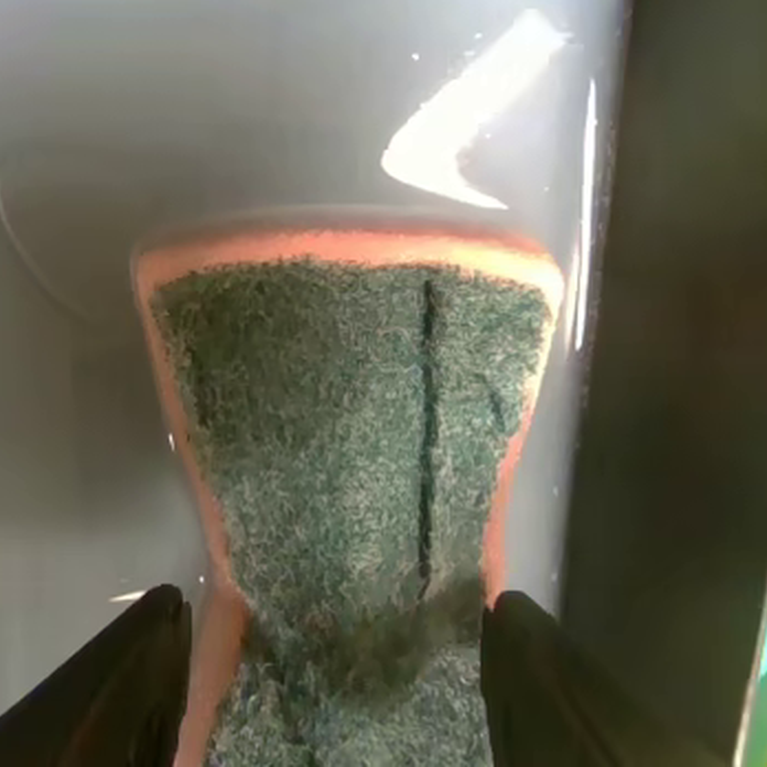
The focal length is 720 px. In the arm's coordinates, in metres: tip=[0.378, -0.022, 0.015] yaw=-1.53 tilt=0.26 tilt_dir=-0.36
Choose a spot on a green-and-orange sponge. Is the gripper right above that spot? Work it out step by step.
Green-and-orange sponge: at (349, 437)
Going straight down, the gripper lands at: (332, 625)
Offset right in the image: about 0.000 m
Offset up in the image: about 0.029 m
Image right, in the arm's axes = (cos(yaw), sin(yaw)) = (cos(-1.53), sin(-1.53)) = (0.041, -0.999)
Image up, in the arm's axes = (-sin(yaw), cos(yaw)) = (0.999, 0.041)
Move = offset right * image right + offset up * image up = 0.000 * (0.041, -0.999) + 0.029 * (0.999, 0.041) = (0.029, 0.001) m
Goal = tip + move = (0.378, -0.022) + (0.029, 0.001) = (0.407, -0.021) m
Length of the move = sqrt(0.029^2 + 0.001^2) = 0.029 m
Lined up (within 0.02 m)? 0.029 >= 0.02, so no
